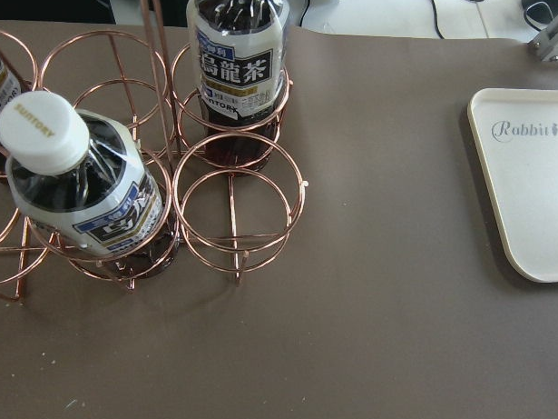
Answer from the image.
The photo places the spot at pixel <23, 187> at a depth of 19 centimetres.
Measured from the camera, the spot at pixel <406, 228> is 41 centimetres away.
The z-distance from the camera to the spot at pixel <545, 207> is 44 centimetres.
The nearer to the camera, of the spot at pixel <80, 389> and the spot at pixel <74, 93>, is the spot at pixel <80, 389>.
The photo places the spot at pixel <499, 336> at a depth of 39 centimetres.
The real-world distance between the spot at pixel <23, 187> and the spot at pixel <80, 389> is approximately 20 centimetres.
The photo places the spot at pixel <377, 347> at a depth of 37 centimetres.
